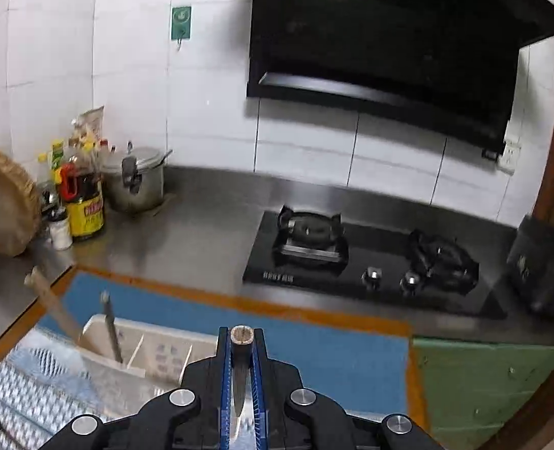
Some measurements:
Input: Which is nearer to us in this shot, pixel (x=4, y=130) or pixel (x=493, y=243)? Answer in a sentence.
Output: Pixel (x=4, y=130) is the nearer one.
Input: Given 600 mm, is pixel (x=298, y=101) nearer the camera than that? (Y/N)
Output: N
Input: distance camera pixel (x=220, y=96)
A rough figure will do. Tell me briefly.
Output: 989 mm, roughly.
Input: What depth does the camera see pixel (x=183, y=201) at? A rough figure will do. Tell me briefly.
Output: Approximately 1084 mm.
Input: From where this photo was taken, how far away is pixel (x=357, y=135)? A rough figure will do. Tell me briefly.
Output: About 1007 mm from the camera.
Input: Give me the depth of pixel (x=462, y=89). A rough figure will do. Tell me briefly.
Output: Around 811 mm.
